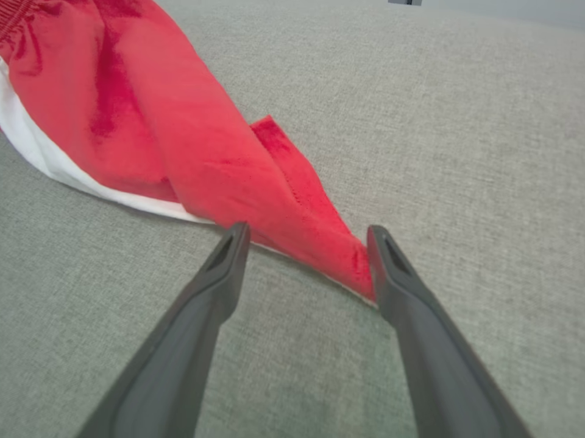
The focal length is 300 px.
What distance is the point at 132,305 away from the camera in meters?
0.13

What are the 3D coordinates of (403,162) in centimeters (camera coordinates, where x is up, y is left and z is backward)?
(3.0, -5.7, -15.1)

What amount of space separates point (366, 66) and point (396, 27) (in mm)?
77

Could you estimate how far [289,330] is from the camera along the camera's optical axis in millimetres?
115

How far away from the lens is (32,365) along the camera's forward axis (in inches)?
4.90

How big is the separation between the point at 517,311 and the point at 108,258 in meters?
0.18

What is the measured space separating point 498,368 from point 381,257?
62 millimetres

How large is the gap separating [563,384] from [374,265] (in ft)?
0.26

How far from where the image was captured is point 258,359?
0.367ft

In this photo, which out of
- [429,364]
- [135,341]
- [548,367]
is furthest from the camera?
[135,341]

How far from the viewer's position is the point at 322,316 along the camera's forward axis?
0.12 m

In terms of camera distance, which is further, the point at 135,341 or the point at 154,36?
the point at 154,36

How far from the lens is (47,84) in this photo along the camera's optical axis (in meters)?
0.17

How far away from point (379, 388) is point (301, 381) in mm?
27

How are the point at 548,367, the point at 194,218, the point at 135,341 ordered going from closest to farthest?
the point at 548,367 → the point at 135,341 → the point at 194,218

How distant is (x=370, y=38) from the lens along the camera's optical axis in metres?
0.23

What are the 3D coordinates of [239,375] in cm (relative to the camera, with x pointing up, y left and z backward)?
(-5.7, 1.9, -11.0)

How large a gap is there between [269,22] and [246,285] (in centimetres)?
24.7

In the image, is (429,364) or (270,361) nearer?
(429,364)

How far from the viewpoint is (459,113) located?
0.17 meters

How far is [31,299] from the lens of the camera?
14.2cm

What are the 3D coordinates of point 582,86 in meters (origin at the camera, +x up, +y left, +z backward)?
(0.087, -0.189, -0.176)

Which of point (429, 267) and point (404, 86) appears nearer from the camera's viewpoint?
point (429, 267)
